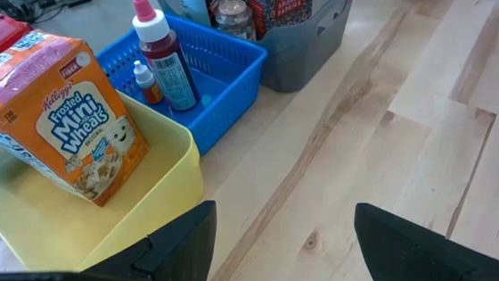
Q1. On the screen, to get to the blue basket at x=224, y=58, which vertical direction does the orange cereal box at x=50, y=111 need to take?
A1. Up.

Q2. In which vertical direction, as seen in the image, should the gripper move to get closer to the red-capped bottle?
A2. Up.

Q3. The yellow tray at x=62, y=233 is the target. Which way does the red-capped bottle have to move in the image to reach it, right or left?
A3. Left.

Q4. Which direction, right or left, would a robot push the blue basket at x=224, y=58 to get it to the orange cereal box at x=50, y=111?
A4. Left.

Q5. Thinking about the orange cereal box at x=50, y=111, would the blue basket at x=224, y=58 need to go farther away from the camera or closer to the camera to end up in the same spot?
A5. Closer.

